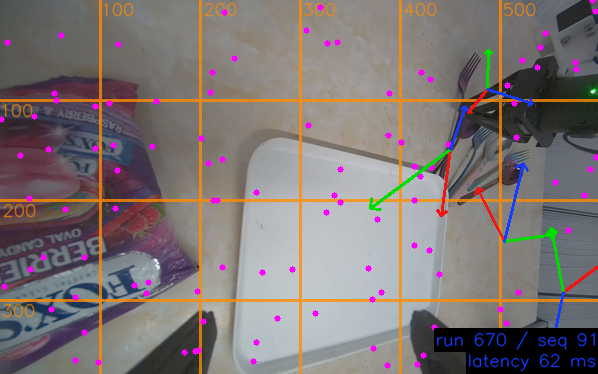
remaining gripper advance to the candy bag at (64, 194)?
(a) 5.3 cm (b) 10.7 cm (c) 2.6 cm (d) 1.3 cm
a
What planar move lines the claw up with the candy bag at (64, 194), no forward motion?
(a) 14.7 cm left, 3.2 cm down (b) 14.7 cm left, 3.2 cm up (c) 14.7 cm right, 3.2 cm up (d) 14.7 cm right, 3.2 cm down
b
